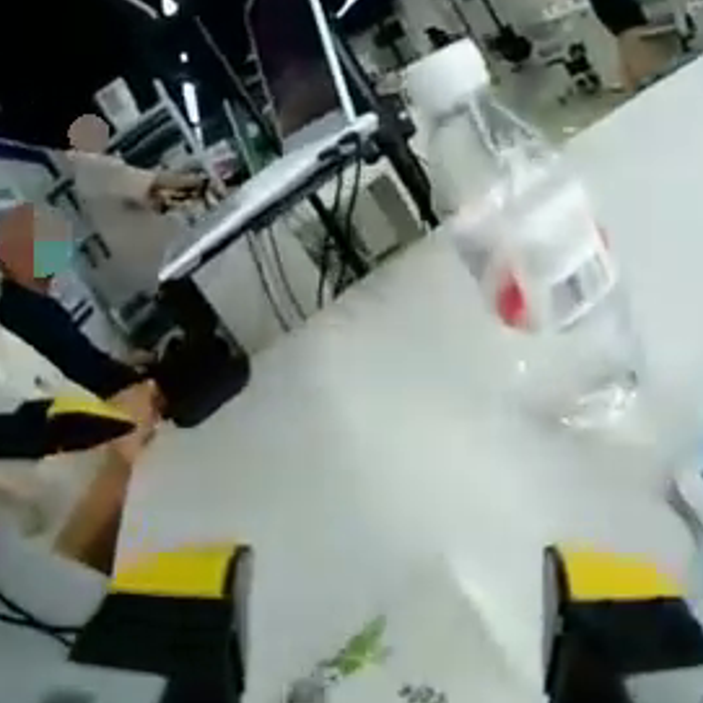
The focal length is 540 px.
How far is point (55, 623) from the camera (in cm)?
27.4
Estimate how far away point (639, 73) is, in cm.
312.6
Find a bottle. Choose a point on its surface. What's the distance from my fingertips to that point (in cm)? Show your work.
Where the fingertips would meet: at (435, 534), depth ~ 12.8 cm
Bottle: at (517, 214), depth ~ 19.3 cm
Forward = object depth - fingertip depth = 19.3 - 12.8 = 6.5 cm
Right of the fingertips ~ 3.5 cm
Down from the fingertips ~ -9.1 cm
Straight-line distance = sqrt(forward**2 + right**2 + down**2) = sqrt(6.5**2 + 3.5**2 + (-9.1)**2) = 11.7 cm
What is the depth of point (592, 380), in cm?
22.2
